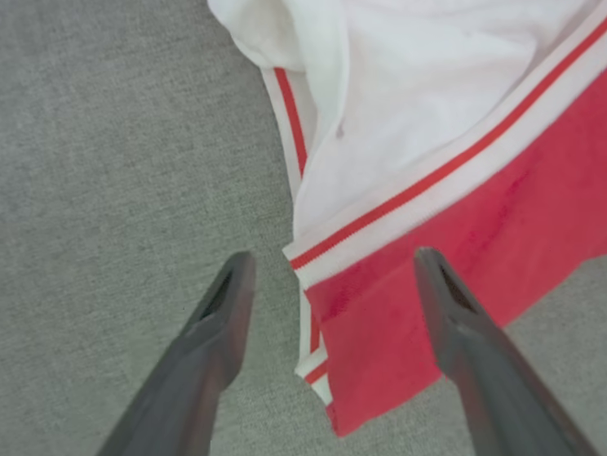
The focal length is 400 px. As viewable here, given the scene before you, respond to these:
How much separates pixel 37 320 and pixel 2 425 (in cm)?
4.3

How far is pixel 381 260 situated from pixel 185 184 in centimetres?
7.4

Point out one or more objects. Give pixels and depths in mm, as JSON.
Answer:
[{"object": "garment", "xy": [553, 122], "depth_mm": 131}]

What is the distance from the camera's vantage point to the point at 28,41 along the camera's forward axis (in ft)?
0.475

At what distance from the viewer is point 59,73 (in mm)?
145

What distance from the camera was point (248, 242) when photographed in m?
0.147

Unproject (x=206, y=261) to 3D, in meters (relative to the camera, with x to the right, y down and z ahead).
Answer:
(-0.035, 0.012, 0.149)

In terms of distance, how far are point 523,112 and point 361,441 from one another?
0.444 ft

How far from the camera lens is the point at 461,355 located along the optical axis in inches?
2.90

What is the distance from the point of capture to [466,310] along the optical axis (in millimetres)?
78

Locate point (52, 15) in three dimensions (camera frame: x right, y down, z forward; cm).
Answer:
(-9.0, -7.6, 14.3)

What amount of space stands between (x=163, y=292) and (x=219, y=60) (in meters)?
0.085

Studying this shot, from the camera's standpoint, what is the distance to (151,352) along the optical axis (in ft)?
0.503

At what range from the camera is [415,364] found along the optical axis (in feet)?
0.455

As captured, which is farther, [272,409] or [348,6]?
[272,409]

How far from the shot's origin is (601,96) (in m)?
0.127
